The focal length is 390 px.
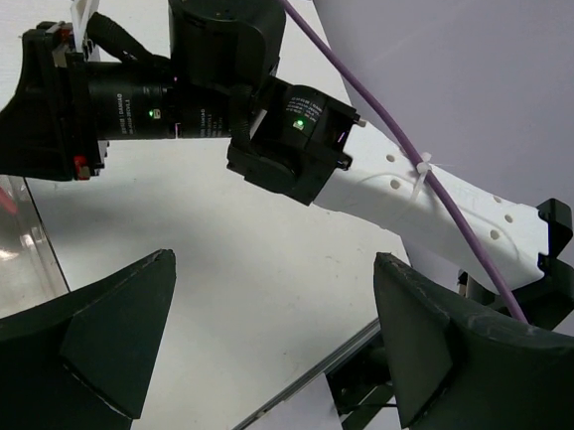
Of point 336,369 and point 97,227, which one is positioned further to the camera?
point 336,369

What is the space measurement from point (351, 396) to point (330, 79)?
607 millimetres

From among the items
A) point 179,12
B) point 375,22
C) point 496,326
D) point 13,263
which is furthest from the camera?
point 375,22

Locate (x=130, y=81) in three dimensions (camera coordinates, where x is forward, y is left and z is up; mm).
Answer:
(267, 108, 92)

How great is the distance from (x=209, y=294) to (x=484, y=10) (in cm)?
66.5

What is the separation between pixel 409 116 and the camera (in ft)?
2.680

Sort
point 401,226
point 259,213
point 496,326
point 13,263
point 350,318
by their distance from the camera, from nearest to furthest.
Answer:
point 496,326, point 401,226, point 13,263, point 259,213, point 350,318

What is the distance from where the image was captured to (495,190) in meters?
0.739

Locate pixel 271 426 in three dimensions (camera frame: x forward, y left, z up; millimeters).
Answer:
(527, 21, -288)

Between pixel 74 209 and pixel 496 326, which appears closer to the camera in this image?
pixel 496 326

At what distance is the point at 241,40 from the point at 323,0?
0.769 metres

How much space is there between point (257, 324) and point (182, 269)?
13.8cm

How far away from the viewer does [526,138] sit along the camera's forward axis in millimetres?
683

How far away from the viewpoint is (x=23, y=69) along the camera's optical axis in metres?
0.242

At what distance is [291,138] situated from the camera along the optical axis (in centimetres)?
27.5

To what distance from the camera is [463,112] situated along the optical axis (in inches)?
29.29

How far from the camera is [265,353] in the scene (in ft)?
1.819

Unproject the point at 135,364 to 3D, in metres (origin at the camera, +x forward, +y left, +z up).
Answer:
(0.113, 0.044, -0.044)

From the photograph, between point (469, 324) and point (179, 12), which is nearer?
point (469, 324)

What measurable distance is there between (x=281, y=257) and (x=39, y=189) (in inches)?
13.34

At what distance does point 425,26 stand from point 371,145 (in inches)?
23.15

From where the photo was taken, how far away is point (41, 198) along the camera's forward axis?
41.9 cm

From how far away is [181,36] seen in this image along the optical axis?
234 mm
